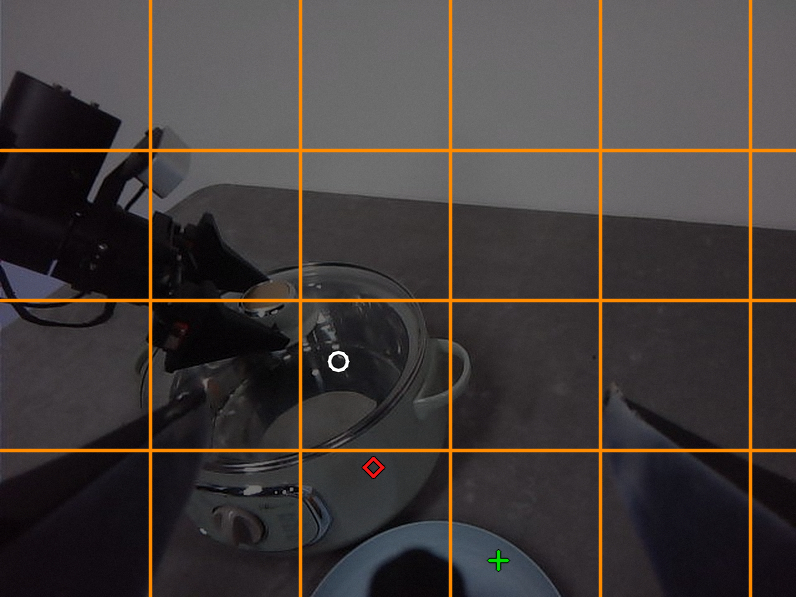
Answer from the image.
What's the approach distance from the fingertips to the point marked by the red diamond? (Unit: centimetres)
The forward distance from the fingertips along the approach axis to the point marked by the red diamond is 23 cm.

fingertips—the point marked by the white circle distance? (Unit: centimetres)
The Euclidean distance from the gripper fingertips to the point marked by the white circle is 44 cm.

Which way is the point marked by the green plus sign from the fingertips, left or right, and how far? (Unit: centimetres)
Compared with the fingertips, the point marked by the green plus sign sits off to the side by 7 cm right.

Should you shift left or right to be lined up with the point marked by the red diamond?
Aligning the TCP with the point marked by the red diamond requires a shift to the left.

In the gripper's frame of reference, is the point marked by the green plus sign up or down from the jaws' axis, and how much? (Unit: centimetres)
To bring the jaws onto the point marked by the green plus sign vertically in the wrist view, the gripper should travel 27 cm down.

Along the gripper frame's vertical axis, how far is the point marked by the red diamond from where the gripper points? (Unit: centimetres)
The up/down offset of the point marked by the red diamond from the tool axis, in the gripper frame, is 20 cm down.

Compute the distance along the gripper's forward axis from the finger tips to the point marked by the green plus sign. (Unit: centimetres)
The remaining forward travel before the fingers are even with the point marked by the green plus sign is 21 cm.

